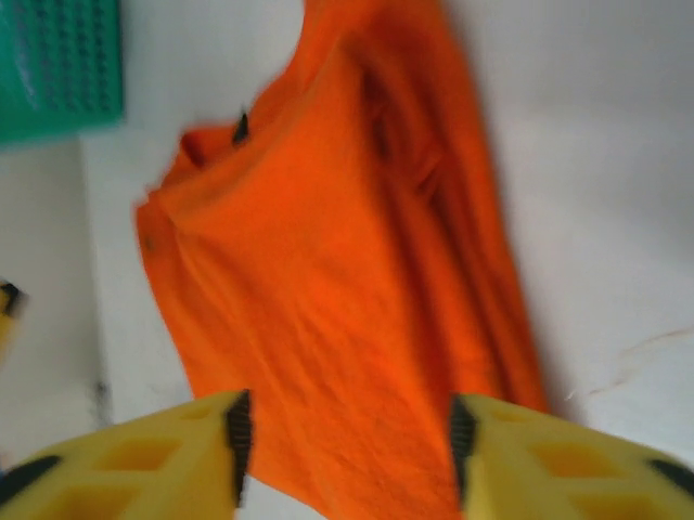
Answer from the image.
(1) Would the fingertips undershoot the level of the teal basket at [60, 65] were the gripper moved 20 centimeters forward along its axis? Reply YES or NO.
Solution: YES.
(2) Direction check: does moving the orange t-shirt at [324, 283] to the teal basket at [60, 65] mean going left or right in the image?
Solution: Left.
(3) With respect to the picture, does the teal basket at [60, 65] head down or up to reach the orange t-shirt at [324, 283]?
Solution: Down.
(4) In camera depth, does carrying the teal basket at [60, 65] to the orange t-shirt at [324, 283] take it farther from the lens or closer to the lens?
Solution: Closer.
